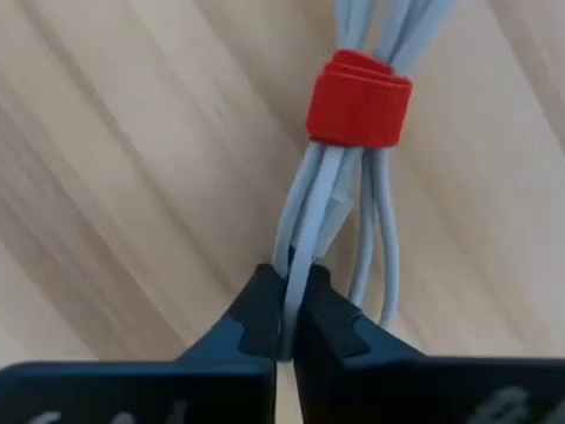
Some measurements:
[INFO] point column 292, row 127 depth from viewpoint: 9.9 centimeters
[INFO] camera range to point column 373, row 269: 11.1 centimeters
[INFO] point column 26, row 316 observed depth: 11.3 centimeters
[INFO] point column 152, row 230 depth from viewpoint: 10.6 centimeters
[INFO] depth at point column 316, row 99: 8.6 centimeters
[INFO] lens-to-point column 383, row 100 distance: 8.3 centimeters
